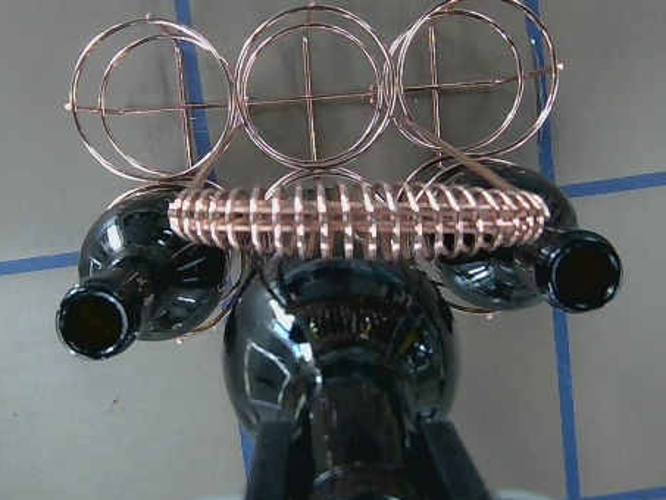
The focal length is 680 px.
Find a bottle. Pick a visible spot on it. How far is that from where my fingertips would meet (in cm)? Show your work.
Where the fingertips would meet: at (355, 462), depth: about 16.0 cm
Bottle: at (149, 284), depth: about 25.9 cm
Ahead = object depth - fingertip depth = 25.9 - 16.0 = 9.9 cm
Right of the fingertips: about -7.2 cm
Down from the fingertips: about -3.1 cm
Total distance = sqrt(ahead^2 + right^2 + down^2) = sqrt(9.9^2 + (-7.2)^2 + (-3.1)^2) = 12.6 cm
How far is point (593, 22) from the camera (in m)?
0.471
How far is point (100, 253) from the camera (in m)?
0.317
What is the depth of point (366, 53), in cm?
46.6
